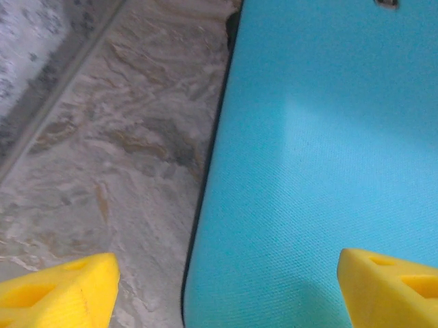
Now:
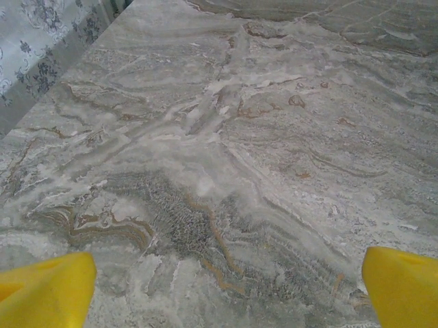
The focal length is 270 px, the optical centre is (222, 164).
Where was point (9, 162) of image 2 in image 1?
[84, 98]
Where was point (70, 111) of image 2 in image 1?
[117, 69]
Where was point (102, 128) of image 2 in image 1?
[138, 85]
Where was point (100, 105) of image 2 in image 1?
[137, 68]
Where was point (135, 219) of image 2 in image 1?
[158, 143]
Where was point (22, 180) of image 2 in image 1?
[94, 111]
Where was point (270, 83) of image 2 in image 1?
hidden
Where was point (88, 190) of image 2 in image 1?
[133, 124]
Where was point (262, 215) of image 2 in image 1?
hidden
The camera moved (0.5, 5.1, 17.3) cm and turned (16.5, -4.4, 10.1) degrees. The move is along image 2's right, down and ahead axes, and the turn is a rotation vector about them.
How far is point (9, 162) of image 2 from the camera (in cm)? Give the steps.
Match in image 1: (84, 98)
Lens distortion: small
Corrected for the turn = (84, 98) rotated by (-16.5, 4.4, -10.1) degrees = (109, 200)
Shift in x = 109 − 9 = 100 px
Pixels from centre = 109 − 222 = -113 px
Depth = (focal length × move right − pixels from centre × move ahead) / shift = (270 × 0.5 − (-113) × 17.3) / 100 = (135 − (-1954.9)) / 100 = 2089.9 / 100 = 20.9 cm
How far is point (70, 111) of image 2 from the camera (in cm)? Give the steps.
Match in image 1: (117, 69)
Lens distortion: small
Corrected for the turn = (117, 69) rotated by (-16.5, 4.4, -10.1) degrees = (137, 168)
Shift in x = 137 − 70 = 67 px
Pixels from centre = 137 − 222 = -85 px
Depth = (focal length × move right − pixels from centre × move ahead) / shift = (270 × 0.5 − (-85) × 17.3) / 67 = (135 − (-1470.5)) / 67 = 1605.5 / 67 = 24.0 cm
